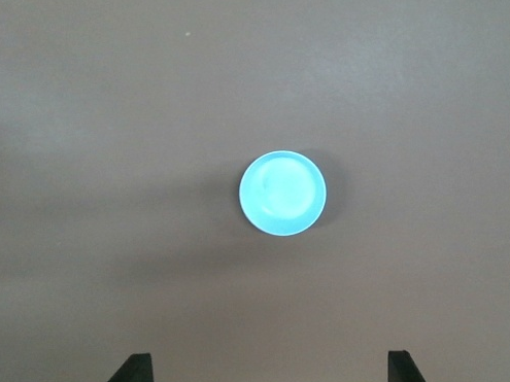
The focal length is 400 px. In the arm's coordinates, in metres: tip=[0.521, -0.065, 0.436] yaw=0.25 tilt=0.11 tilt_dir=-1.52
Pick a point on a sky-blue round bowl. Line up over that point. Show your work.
Sky-blue round bowl: pixel (283, 192)
Where the gripper would land: (293, 189)
Gap right in the picture ≈ -0.013 m
Gap up in the picture ≈ -0.003 m
Picture right, in the arm's axes = (cos(yaw), sin(yaw)) = (cos(0.25), sin(0.25)) = (0.969, 0.247)
Picture up, in the arm's axes = (-sin(yaw), cos(yaw)) = (-0.247, 0.969)
Move = gap right · picture right + gap up · picture up = -0.013 · (0.969, 0.247) + (-0.003) · (-0.247, 0.969) = (-0.012, -0.006) m
New position = tip + move = (0.521, -0.065) + (-0.012, -0.006) = (0.509, -0.071) m
Length of the move = √((-0.012)² + (-0.006)²) = 0.013 m
Lined up to begin with (within 0.02 m)? 0.013 < 0.02, so yes
